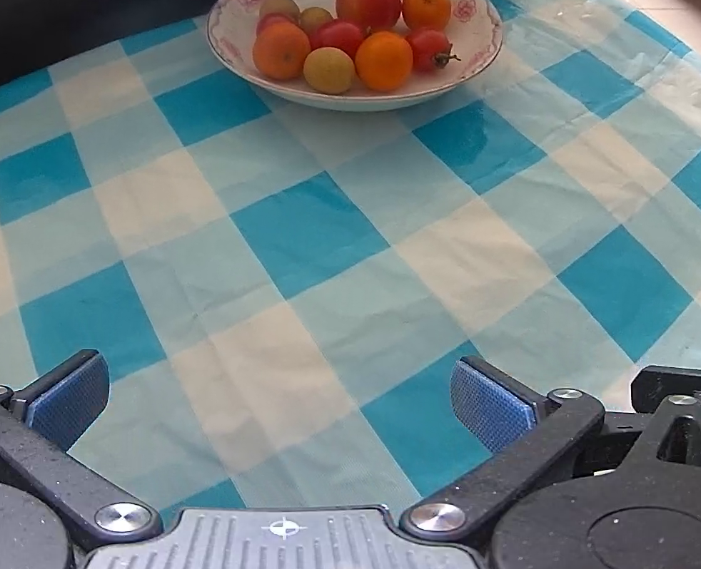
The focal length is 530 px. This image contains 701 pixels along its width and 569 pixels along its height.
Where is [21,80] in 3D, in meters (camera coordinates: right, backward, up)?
(-0.232, -0.307, 0.143)

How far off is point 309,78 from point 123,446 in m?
0.211

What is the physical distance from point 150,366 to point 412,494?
11.5 centimetres

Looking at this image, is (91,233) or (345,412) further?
(91,233)

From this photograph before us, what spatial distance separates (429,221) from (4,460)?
0.215m

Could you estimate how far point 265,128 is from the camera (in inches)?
11.23

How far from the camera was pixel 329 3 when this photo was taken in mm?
340

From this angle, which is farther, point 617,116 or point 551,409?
point 617,116

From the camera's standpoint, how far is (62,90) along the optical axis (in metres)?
0.301

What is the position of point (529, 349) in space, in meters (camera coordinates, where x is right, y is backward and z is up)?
(0.077, -0.220, -0.028)

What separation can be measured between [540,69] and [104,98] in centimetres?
28.6

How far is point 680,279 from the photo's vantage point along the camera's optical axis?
23.6cm

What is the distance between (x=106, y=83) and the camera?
30.6 cm

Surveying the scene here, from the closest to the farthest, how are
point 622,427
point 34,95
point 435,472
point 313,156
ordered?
point 622,427, point 435,472, point 313,156, point 34,95

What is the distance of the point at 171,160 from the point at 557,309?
0.209m

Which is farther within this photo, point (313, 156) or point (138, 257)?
point (313, 156)

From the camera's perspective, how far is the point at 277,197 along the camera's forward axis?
0.847 feet

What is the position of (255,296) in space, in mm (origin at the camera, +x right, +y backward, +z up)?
(-41, -227, -6)

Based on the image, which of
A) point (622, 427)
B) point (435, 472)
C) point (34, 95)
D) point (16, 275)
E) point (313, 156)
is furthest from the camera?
point (34, 95)

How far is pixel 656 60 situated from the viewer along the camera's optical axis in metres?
0.320

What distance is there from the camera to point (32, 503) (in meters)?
0.058

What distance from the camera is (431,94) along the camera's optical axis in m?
0.252

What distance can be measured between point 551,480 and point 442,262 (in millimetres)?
169
